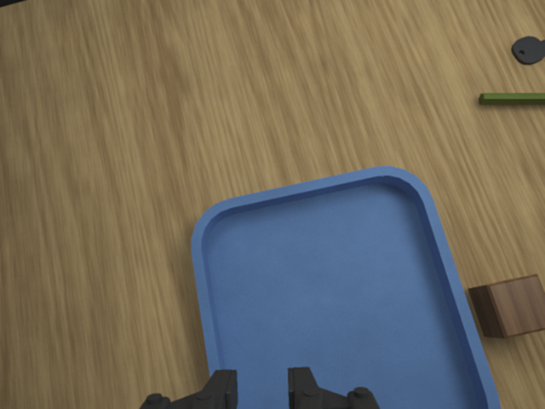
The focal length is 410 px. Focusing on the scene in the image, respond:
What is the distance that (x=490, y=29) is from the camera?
31.8cm

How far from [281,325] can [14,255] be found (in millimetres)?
198

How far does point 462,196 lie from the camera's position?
0.932 feet

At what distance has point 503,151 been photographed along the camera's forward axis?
291mm

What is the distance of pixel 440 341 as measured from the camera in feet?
0.843

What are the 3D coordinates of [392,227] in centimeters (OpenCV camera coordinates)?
(8.1, 1.5, 27.9)

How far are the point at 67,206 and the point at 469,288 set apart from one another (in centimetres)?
28.4

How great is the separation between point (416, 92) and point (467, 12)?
0.273 feet

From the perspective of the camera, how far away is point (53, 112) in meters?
0.325

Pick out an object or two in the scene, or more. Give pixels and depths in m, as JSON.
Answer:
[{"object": "key", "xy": [529, 50], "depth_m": 0.308}, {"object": "cube", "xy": [510, 307], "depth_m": 0.234}, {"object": "tray", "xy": [339, 294], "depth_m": 0.269}]

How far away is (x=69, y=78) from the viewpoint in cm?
33.2

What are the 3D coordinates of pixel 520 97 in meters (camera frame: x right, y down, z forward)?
(0.177, -0.076, 0.292)

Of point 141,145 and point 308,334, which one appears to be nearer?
point 308,334

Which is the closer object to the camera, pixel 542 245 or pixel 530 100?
pixel 542 245

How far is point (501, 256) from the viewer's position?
271 millimetres

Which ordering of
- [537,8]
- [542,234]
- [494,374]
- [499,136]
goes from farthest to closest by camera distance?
[537,8] > [499,136] > [542,234] > [494,374]

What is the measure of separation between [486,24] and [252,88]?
0.189 m

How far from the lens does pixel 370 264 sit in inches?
10.74
